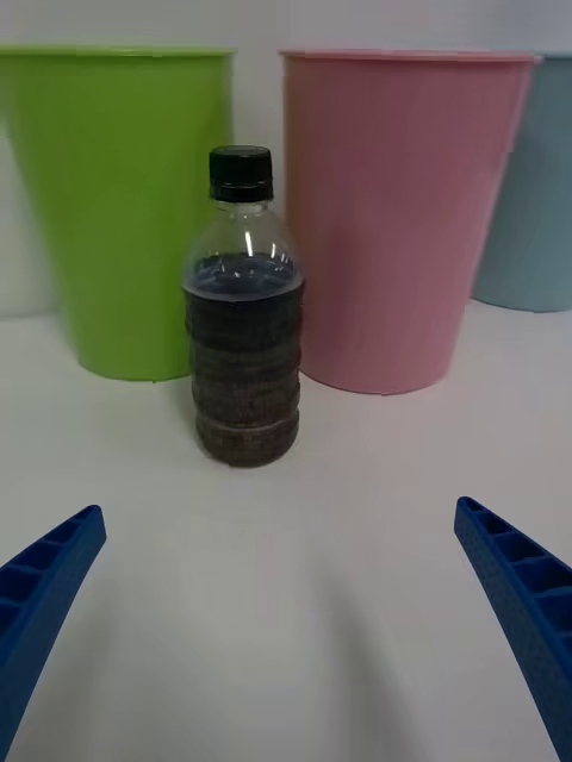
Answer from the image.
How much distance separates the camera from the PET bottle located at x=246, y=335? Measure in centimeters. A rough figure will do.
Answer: 24
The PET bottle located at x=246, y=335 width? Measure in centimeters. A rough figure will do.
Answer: 6
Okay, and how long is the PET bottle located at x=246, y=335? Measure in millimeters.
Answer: 184
